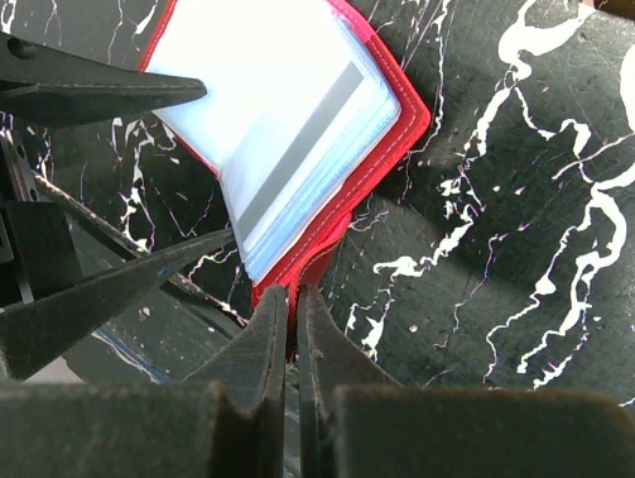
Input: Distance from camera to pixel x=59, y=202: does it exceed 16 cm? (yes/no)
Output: yes
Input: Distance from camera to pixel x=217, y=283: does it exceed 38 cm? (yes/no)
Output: no
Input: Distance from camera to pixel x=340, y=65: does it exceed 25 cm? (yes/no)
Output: no
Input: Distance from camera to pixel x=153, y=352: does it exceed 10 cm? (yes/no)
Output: yes
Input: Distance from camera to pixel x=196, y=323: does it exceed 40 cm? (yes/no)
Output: no
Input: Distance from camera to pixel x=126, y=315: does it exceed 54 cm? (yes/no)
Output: no
